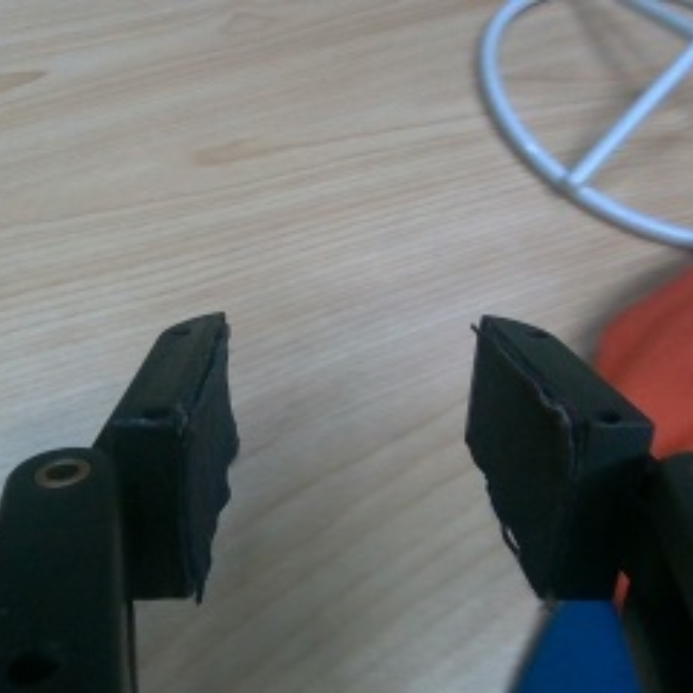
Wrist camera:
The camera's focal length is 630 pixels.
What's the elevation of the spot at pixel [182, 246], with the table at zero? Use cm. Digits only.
0.0
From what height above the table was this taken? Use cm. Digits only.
14.6
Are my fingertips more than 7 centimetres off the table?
nope
